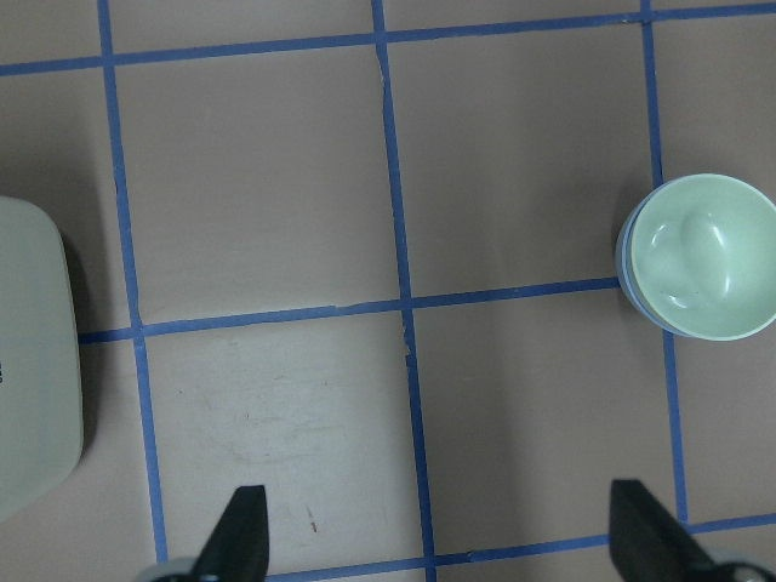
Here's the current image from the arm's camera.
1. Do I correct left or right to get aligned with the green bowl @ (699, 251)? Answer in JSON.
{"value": "right"}
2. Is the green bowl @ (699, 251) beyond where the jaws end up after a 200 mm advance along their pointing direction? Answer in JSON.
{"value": true}
